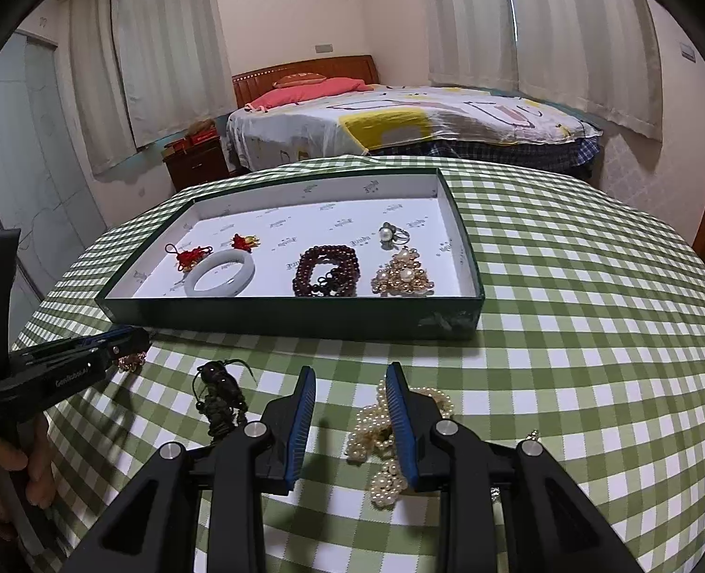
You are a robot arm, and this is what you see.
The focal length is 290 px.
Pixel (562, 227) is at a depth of 9.8 in.
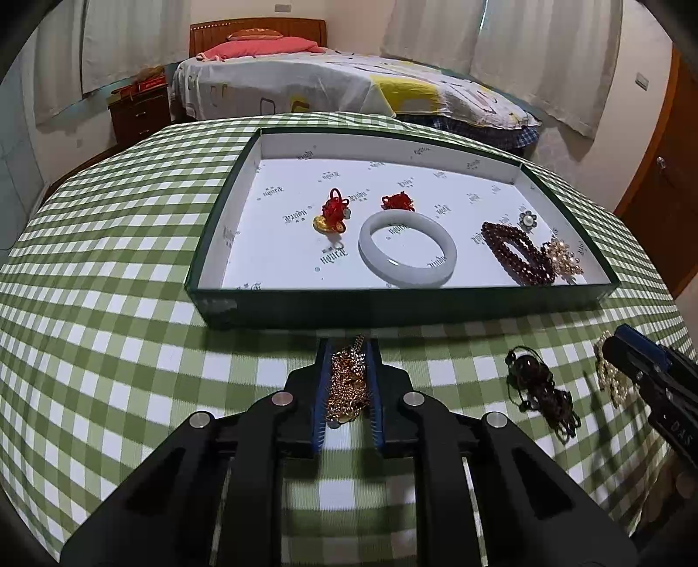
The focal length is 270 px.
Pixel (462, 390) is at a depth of 4.9 in.
